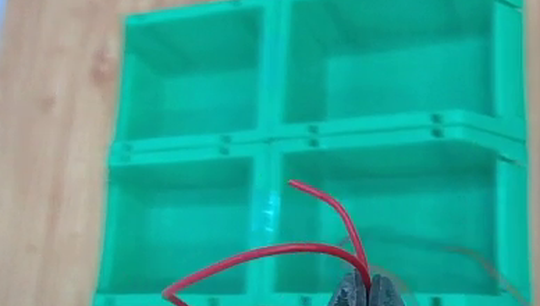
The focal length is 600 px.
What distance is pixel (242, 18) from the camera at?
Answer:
It's roughly 19.8 in from the lens.
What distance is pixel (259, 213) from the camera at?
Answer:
It's roughly 17.0 in from the lens.
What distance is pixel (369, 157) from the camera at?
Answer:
It's roughly 17.2 in from the lens.
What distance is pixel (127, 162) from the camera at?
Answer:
It's roughly 19.6 in from the lens.
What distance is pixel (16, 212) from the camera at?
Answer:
It's roughly 25.5 in from the lens.
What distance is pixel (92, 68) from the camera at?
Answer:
It's roughly 25.9 in from the lens.
